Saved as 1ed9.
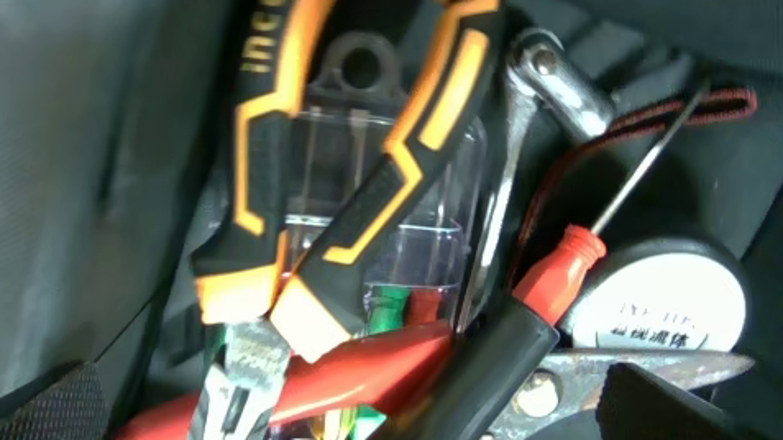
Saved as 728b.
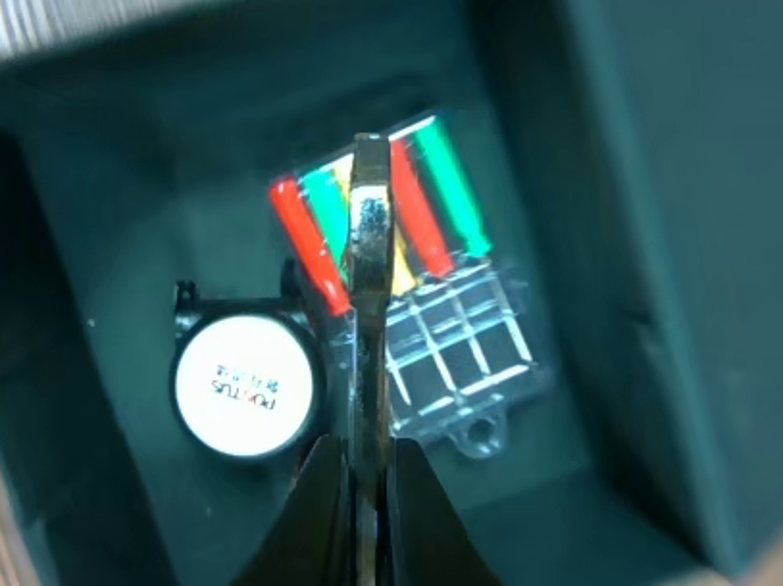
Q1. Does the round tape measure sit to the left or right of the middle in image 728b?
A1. left

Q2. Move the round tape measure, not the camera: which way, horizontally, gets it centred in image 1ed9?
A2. left

